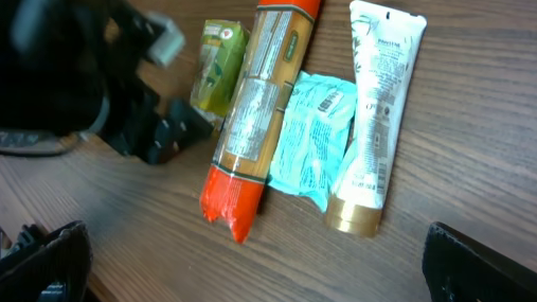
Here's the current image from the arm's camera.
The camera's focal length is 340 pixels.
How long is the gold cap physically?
1.7 in
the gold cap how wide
1.0 in
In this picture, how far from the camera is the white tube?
12.6 in
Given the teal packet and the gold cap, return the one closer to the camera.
The gold cap
